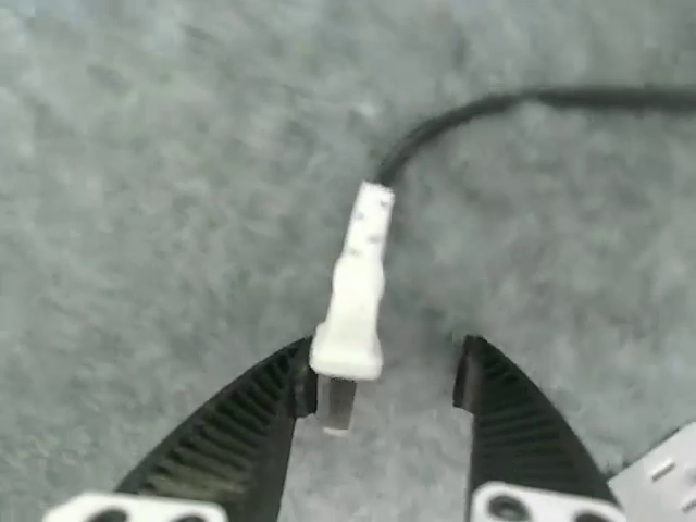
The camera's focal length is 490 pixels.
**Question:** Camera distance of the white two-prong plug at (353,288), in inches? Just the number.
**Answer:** 4.0

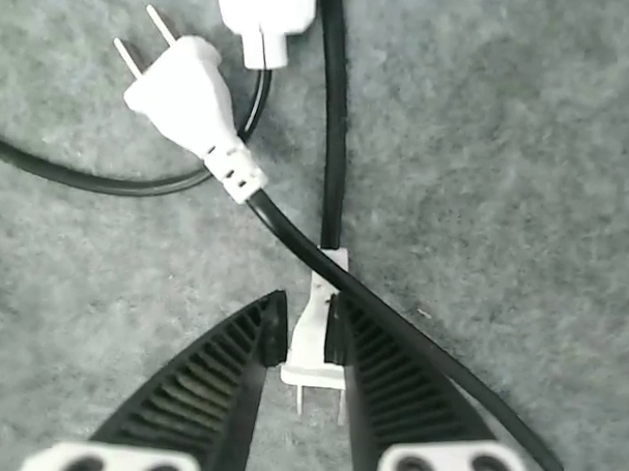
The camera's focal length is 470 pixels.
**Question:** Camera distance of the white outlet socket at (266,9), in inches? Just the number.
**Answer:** 3.7

